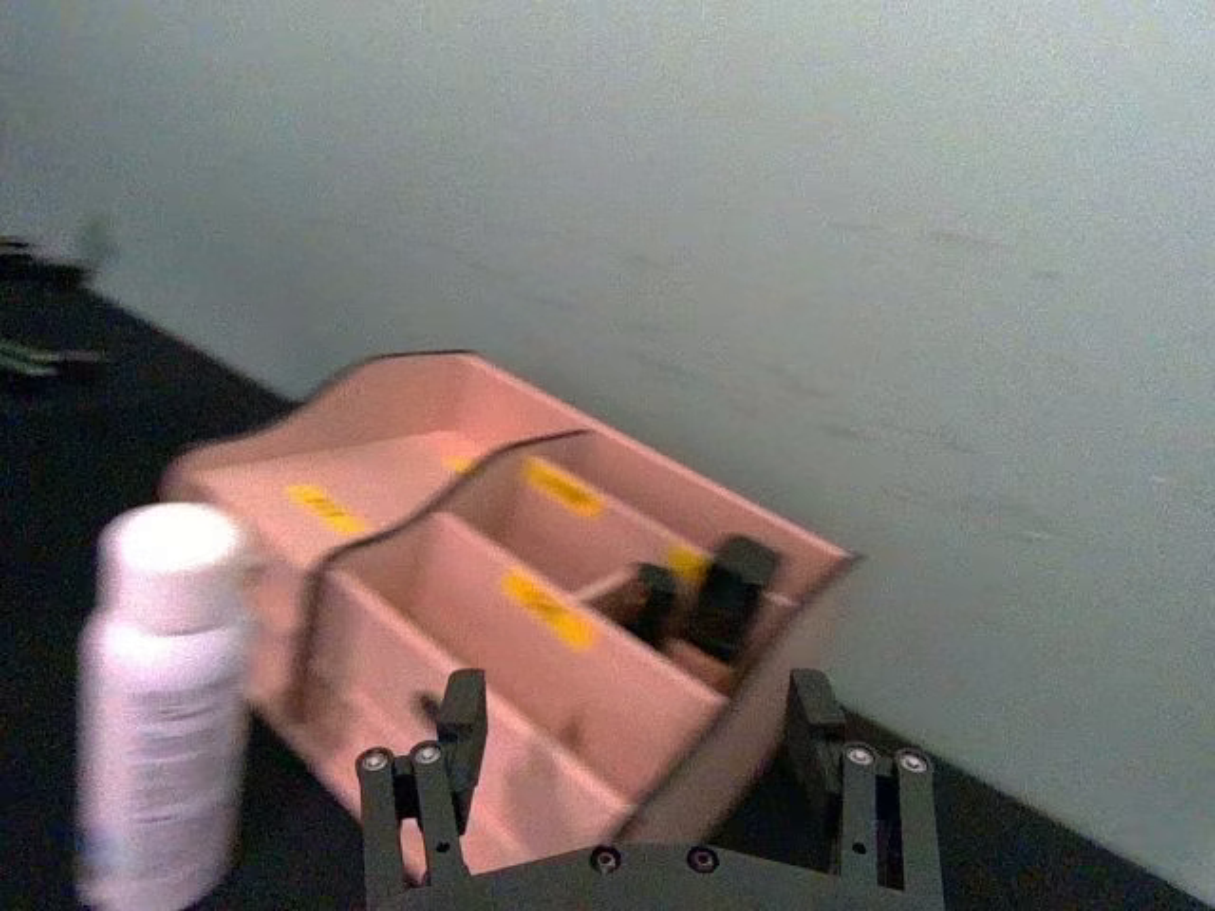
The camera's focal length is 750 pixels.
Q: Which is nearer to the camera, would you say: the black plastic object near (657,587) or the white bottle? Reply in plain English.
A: That would be the white bottle.
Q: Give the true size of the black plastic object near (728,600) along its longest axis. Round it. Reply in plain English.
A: 5 cm or so.
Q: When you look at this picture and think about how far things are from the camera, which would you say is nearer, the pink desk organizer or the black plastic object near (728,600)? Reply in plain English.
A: Should be the black plastic object.
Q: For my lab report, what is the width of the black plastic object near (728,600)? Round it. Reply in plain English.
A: Looks like 2 cm.
